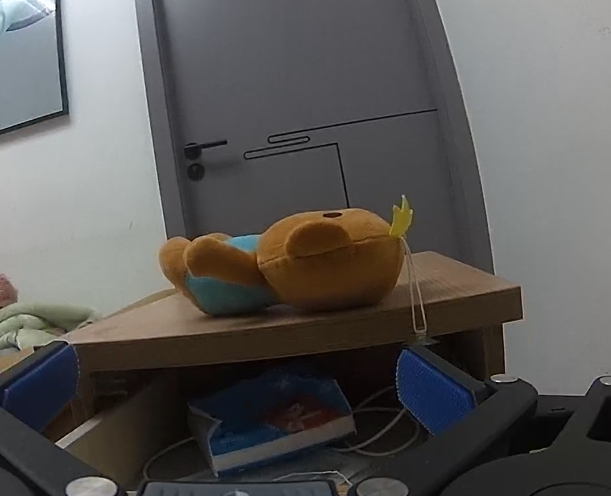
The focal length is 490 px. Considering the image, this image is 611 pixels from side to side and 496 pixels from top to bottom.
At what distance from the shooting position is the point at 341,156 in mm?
1471

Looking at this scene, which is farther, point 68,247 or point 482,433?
point 68,247

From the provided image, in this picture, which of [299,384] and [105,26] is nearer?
[299,384]

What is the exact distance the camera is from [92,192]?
142.3 centimetres

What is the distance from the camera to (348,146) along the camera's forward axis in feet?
4.821

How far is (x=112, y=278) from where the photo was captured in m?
1.436

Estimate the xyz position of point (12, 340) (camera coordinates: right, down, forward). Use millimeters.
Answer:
(-589, 196, 870)

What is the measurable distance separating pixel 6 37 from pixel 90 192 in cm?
67.1

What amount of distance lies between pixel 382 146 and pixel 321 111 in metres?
0.212

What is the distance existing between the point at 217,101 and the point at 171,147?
0.210 metres

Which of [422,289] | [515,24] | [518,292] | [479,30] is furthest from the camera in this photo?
[479,30]

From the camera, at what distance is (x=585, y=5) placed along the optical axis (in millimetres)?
636

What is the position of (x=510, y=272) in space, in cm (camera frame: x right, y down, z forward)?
(56.1, 7.0, 126.8)

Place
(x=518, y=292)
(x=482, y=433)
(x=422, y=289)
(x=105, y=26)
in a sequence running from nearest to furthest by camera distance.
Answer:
(x=482, y=433), (x=518, y=292), (x=422, y=289), (x=105, y=26)

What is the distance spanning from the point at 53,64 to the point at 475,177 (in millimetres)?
1378

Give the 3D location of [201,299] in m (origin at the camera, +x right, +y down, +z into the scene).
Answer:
(-0.088, 0.044, 0.415)

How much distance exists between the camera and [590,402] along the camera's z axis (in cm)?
8.1

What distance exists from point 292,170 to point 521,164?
2.229ft

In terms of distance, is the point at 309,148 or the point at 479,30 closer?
the point at 479,30

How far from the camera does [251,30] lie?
4.779 ft

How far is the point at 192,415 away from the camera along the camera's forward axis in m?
0.446

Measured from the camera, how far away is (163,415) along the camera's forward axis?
0.482 m

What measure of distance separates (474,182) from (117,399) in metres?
1.233
